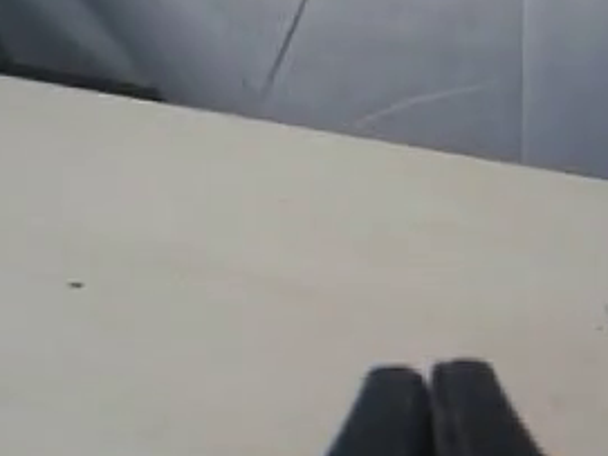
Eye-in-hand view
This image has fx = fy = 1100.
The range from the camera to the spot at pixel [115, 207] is 0.742 m.
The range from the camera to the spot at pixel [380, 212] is 0.714 m.
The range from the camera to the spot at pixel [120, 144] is 0.813 m.
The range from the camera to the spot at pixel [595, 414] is 0.551 m.
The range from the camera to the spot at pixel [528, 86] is 0.854 m.
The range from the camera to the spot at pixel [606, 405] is 0.556 m.
